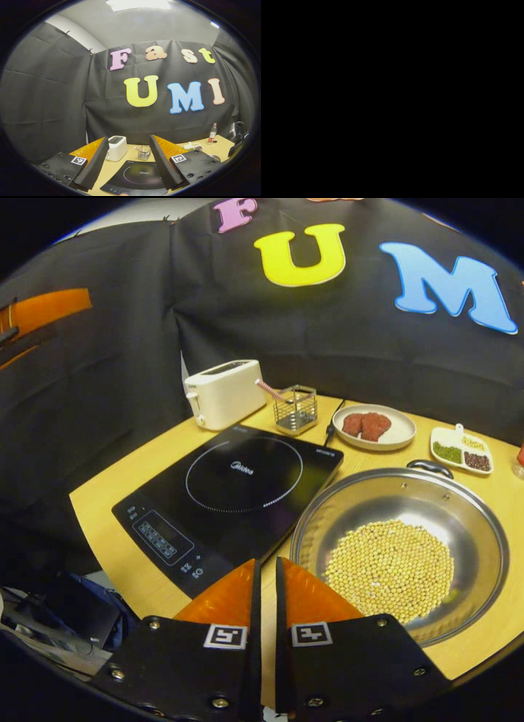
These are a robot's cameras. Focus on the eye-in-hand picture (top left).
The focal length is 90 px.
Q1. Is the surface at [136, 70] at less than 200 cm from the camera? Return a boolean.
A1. true

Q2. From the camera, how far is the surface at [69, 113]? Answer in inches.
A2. Maybe 28.3 in.

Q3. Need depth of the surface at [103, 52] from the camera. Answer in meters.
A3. About 1.198 m.

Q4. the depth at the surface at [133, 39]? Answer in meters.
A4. Maybe 2.156 m.

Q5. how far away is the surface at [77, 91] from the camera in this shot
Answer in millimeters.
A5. Around 870 mm.

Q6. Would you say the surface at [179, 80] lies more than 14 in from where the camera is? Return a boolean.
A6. true

